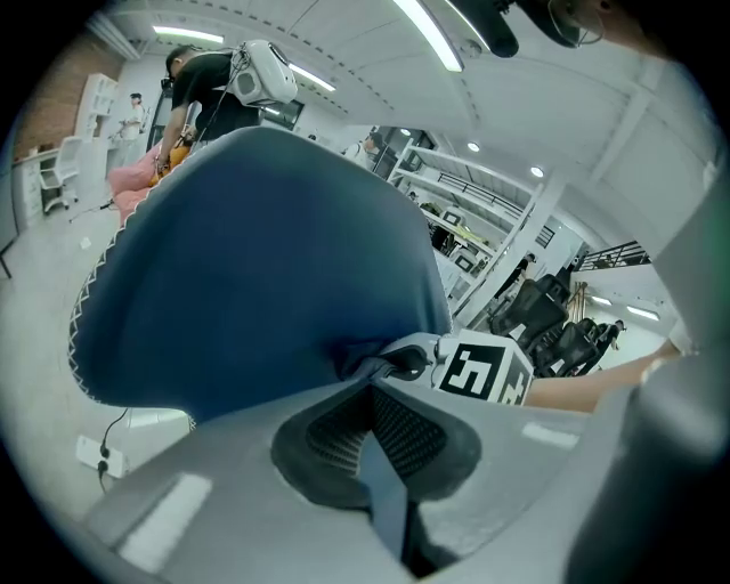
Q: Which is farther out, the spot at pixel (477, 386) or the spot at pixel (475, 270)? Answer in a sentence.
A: The more distant is the spot at pixel (475, 270).
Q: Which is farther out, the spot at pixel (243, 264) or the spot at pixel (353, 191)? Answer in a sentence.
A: The more distant is the spot at pixel (353, 191).
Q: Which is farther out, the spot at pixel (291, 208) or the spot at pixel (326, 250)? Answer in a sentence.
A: The more distant is the spot at pixel (326, 250).
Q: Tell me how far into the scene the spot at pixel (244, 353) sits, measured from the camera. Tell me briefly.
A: Estimated at 135 mm.
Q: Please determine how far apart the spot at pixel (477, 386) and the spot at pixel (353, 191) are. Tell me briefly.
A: Somewhere around 205 mm.
